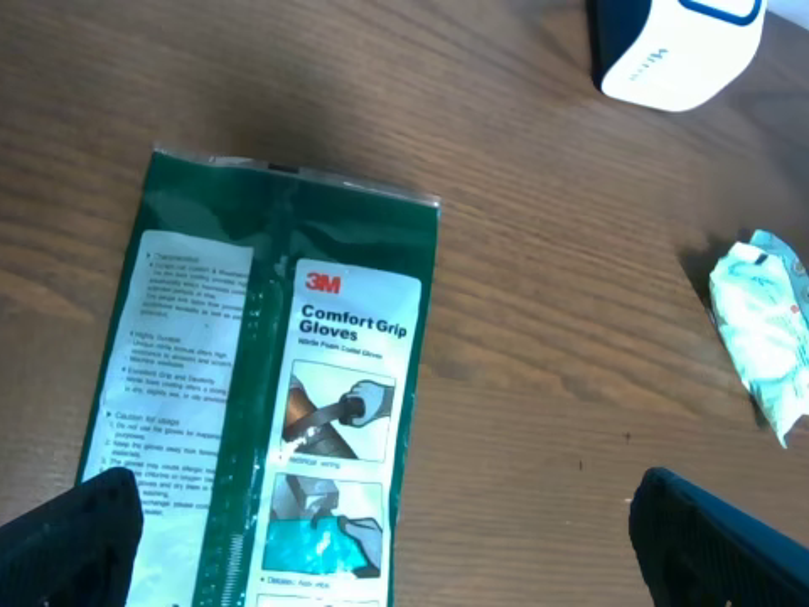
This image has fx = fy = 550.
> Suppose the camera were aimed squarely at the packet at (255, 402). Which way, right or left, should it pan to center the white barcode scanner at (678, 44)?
right
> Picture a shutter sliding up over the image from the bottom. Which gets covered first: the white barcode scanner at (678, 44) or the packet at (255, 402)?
the packet
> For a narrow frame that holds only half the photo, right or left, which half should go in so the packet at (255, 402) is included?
left
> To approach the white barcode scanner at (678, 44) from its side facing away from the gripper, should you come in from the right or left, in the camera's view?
right
